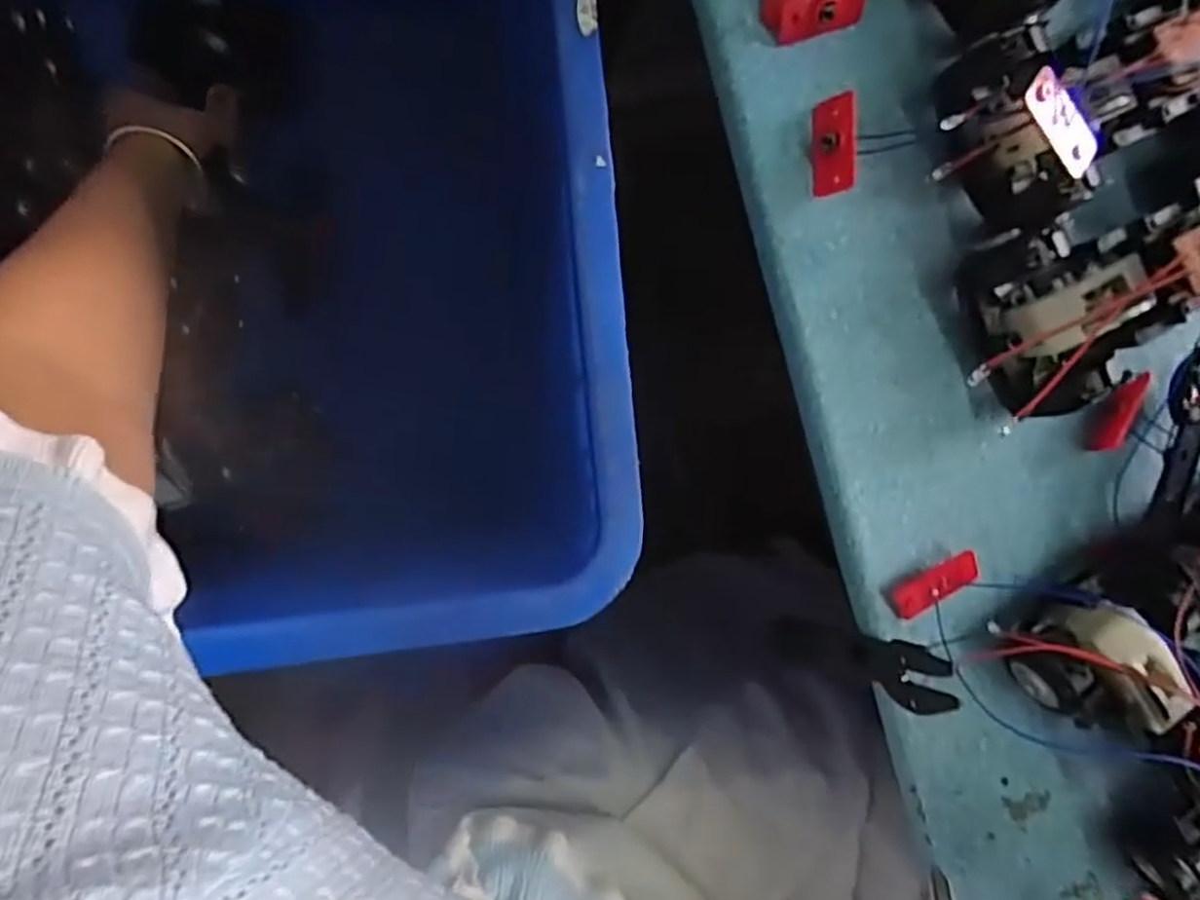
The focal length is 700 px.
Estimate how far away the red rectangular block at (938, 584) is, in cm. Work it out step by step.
Endpoints: (890, 606), (975, 556)
Real size ≈ 4.2 cm
Apparent size = sqrt((975 - 890)^2 + (606 - 556)^2) = 99 px
Distance from the camera = focal length * real size / apparent size = 700 * 4.2 / 99 = 29.7 cm
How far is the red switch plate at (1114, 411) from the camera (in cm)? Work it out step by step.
Endpoints: (1139, 373), (1098, 451)
Real size ≈ 3.9 cm
Apparent size = sqrt((1139 - 1098)^2 + (451 - 373)^2) = 88 px
Distance from the camera = focal length * real size / apparent size = 700 * 3.9 / 88 = 31.0 cm
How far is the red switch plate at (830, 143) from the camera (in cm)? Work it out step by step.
Endpoints: (833, 95), (833, 195)
Real size ≈ 4.0 cm
Apparent size = 195 - 95 = 100 px
Distance from the camera = focal length * real size / apparent size = 700 * 4.0 / 100 = 28.0 cm
